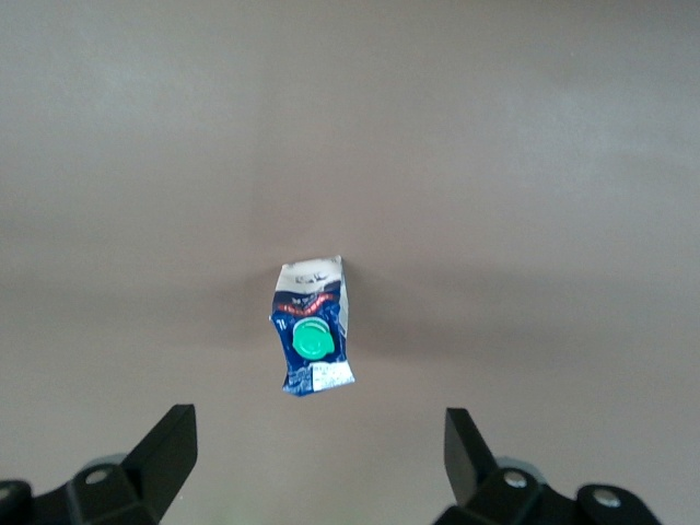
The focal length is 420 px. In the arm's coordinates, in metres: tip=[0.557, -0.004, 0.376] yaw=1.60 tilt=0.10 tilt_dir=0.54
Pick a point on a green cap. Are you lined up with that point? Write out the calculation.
Green cap: pixel (312, 341)
Spot straight below the gripper: (326, 252)
Gap right in the picture ≈ -0.012 m
Gap up in the picture ≈ -0.041 m
Picture right, in the arm's axes = (cos(yaw), sin(yaw)) = (cos(1.60), sin(1.60)) = (-0.029, 1.000)
Picture up, in the arm's axes = (-sin(yaw), cos(yaw)) = (-1.000, -0.029)
Move = gap right · picture right + gap up · picture up = -0.012 · (-0.029, 1.000) + (-0.041) · (-1.000, -0.029) = (0.041, -0.011) m
New position = tip + move = (0.557, -0.004) + (0.041, -0.011) = (0.598, -0.015) m
Length of the move = √(0.041² + (-0.011)²) = 0.042 m
Lined up (within 0.02 m)? 0.042 ≥ 0.02, so no
